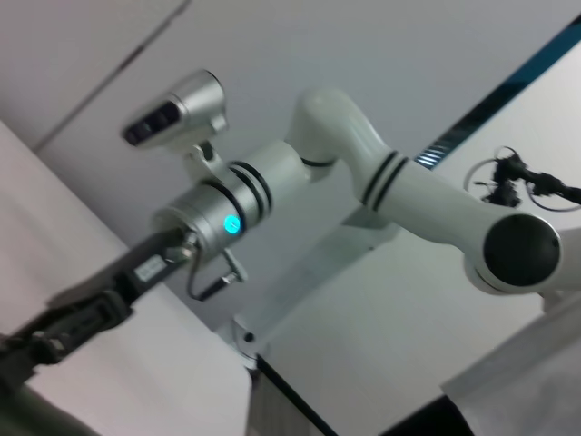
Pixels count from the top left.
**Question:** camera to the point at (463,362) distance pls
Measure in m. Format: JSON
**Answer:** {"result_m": 2.79}

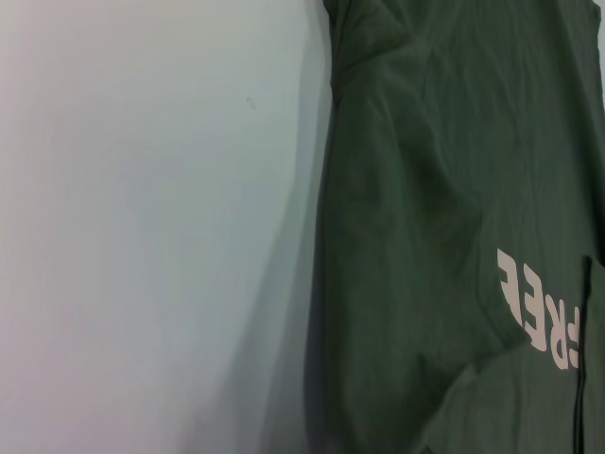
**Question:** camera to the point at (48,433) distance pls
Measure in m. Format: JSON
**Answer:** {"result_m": 0.13}

